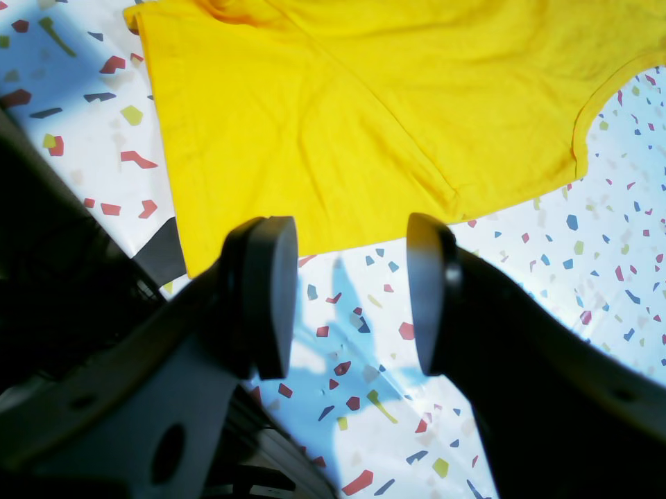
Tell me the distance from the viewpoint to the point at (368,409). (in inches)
about 10.5 in
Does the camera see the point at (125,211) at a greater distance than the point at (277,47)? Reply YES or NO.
NO
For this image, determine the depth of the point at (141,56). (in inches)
about 10.1 in
